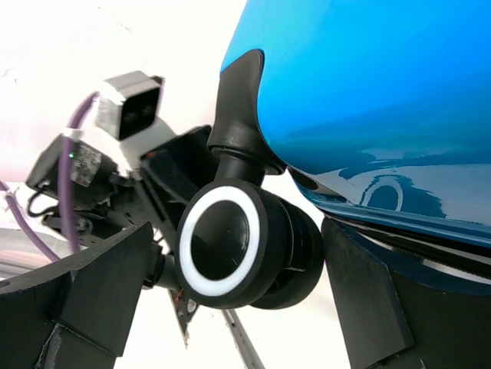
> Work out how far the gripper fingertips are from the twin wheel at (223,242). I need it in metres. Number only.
0.019
